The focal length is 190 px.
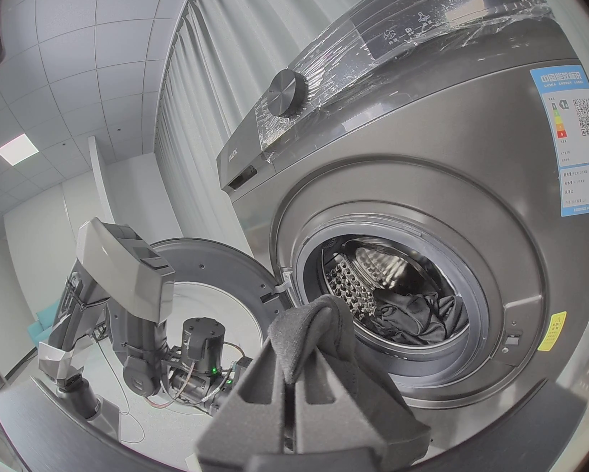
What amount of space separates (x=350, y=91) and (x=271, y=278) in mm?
354

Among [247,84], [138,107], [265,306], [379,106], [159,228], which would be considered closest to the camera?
[379,106]

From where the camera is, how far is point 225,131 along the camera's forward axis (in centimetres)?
117.3

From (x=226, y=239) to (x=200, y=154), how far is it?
904mm

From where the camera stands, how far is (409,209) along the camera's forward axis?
0.175 metres

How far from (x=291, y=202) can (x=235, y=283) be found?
196 mm

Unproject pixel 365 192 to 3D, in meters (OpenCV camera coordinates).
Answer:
(0.081, -0.049, 0.202)

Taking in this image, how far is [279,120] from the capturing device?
0.727 feet

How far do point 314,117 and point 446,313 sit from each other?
483 millimetres

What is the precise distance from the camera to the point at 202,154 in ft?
5.193

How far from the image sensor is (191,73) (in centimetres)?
122.4

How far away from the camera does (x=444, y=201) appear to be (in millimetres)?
143

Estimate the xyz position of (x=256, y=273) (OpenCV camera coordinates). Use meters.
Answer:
(-0.077, 0.076, 0.368)

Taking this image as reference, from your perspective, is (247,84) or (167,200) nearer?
(247,84)

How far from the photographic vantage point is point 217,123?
120.6 centimetres

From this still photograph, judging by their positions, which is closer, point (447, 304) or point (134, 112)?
point (447, 304)

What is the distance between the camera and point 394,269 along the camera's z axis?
53.3 centimetres
